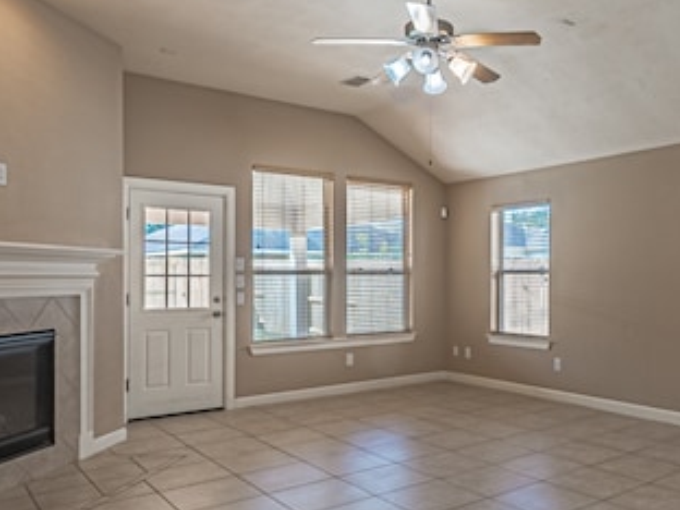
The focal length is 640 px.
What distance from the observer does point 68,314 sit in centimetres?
492

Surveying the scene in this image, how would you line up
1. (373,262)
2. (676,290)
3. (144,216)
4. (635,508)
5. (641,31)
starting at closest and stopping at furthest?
(635,508) < (641,31) < (676,290) < (144,216) < (373,262)

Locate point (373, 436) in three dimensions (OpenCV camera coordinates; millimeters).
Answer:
(298, 1448, 5157)

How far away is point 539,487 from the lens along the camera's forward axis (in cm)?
374

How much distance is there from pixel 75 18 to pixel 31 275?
5.96ft

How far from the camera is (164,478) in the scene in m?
4.39

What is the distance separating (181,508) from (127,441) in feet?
5.82

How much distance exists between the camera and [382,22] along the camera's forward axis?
4.58m

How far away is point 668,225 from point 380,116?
322cm

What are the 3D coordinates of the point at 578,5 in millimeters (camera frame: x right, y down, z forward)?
(1543, -1617, 3963)

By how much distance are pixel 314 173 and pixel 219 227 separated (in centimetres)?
115

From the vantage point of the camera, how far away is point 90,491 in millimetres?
4225

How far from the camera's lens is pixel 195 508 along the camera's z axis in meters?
3.78

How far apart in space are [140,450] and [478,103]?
4.00 metres

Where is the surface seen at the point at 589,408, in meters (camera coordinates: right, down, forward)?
(2.39, 1.48, 5.80)

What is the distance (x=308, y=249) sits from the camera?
22.8 feet

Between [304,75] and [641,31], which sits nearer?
[641,31]

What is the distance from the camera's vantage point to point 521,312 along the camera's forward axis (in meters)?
6.76

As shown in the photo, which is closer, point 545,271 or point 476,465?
point 476,465

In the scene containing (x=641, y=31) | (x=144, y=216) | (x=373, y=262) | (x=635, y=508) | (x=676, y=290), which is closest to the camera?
(x=635, y=508)

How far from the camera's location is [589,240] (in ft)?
19.4

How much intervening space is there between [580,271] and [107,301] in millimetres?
4094

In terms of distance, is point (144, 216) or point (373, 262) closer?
point (144, 216)
